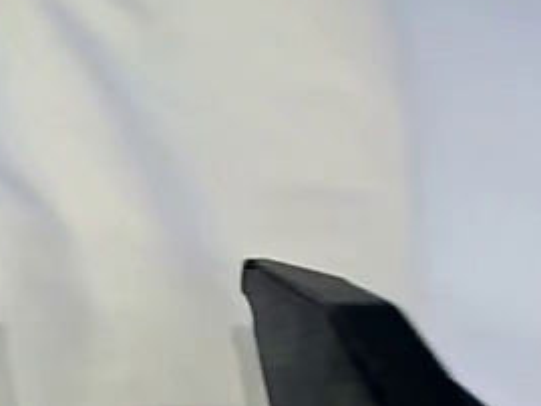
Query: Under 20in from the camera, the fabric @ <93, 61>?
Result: Yes.
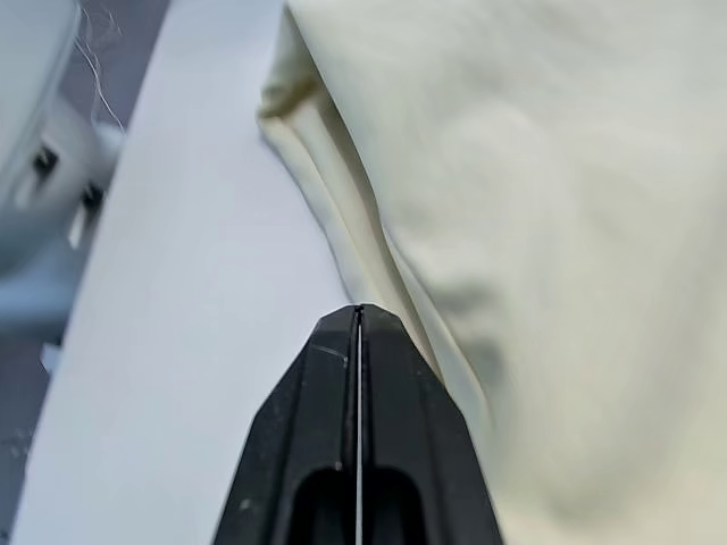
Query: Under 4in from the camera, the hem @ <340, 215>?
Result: No.
